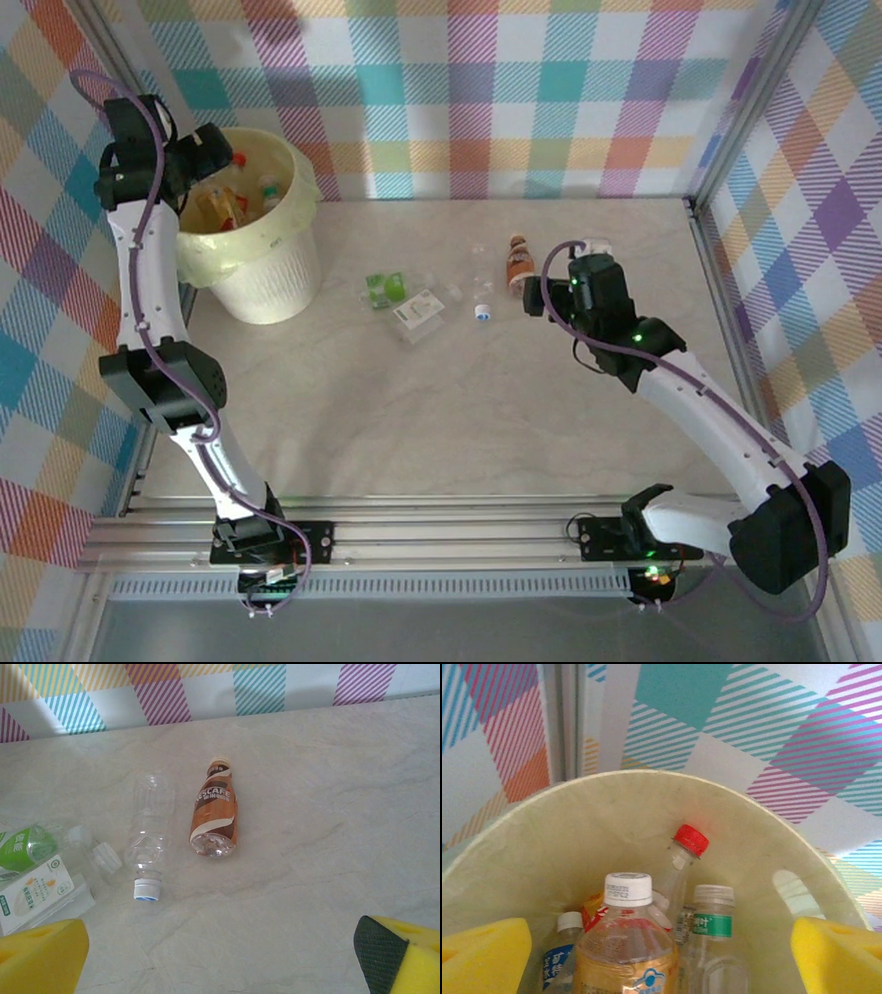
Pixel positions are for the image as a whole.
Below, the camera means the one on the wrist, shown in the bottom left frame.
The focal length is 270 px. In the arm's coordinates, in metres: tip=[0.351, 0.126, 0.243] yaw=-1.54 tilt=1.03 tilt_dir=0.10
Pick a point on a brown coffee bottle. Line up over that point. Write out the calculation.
Brown coffee bottle: at (214, 818)
Going straight down, the gripper lands at: (249, 978)
Gap right in the picture ~ -0.026 m
Gap up in the picture ~ 0.163 m
Picture right, in the arm's axes = (cos(yaw), sin(yaw)) = (cos(-1.54), sin(-1.54)) = (0.031, -1.000)
Picture up, in the arm's axes = (-sin(yaw), cos(yaw)) = (1.000, 0.031)
Move = gap right * picture right + gap up * picture up = -0.026 * (0.031, -1.000) + 0.163 * (1.000, 0.031) = (0.162, 0.031) m
Target = tip + move = (0.351, 0.126) + (0.162, 0.031) = (0.513, 0.157) m
Length of the move = sqrt(0.162**2 + 0.031**2) = 0.165 m
Lined up to begin with (within 0.02 m)? 0.165 >= 0.02, so no
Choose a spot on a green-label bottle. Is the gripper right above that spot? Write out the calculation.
Green-label bottle: at (24, 846)
Going straight down, the gripper lands at: (249, 978)
Gap right in the picture ~ -0.278 m
Gap up in the picture ~ 0.152 m
Picture right, in the arm's axes = (cos(yaw), sin(yaw)) = (cos(-1.54), sin(-1.54)) = (0.031, -1.000)
Picture up, in the arm's axes = (-sin(yaw), cos(yaw)) = (1.000, 0.031)
Move = gap right * picture right + gap up * picture up = -0.278 * (0.031, -1.000) + 0.152 * (1.000, 0.031) = (0.143, 0.283) m
Target = tip + move = (0.351, 0.126) + (0.143, 0.283) = (0.494, 0.409) m
Length of the move = sqrt(0.143**2 + 0.283**2) = 0.317 m
Lined up (within 0.02 m)? 0.317 >= 0.02, so no
